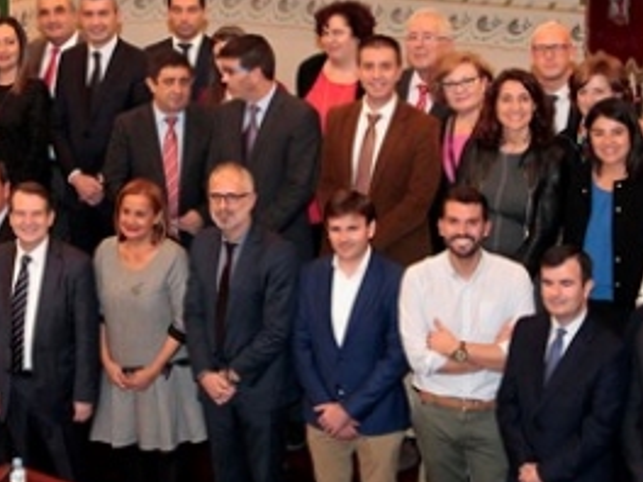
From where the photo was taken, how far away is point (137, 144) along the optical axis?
6.98 metres

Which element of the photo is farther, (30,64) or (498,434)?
(30,64)

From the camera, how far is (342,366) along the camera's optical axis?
6.04 meters

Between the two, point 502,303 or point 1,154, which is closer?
point 502,303

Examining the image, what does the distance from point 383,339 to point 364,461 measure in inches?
17.4

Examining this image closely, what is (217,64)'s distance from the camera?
6.89m

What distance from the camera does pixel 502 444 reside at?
588 centimetres

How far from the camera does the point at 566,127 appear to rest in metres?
6.75

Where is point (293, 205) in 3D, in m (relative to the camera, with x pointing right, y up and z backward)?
(-0.10, 0.12, -6.68)

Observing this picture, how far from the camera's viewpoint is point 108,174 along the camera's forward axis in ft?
23.1

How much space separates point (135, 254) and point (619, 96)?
5.66 ft

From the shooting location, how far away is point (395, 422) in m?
6.10

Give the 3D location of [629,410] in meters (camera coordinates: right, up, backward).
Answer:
(0.88, -0.48, -5.54)

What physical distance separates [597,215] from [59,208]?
2.31 m

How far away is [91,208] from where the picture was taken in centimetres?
746

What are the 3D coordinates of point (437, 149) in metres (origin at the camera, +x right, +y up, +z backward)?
(0.40, 0.31, -6.58)

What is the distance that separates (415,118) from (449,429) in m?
1.20

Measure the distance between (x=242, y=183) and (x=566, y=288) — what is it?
1.17 meters

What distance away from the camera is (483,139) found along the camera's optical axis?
633 cm

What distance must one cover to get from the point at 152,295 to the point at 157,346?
0.62 ft
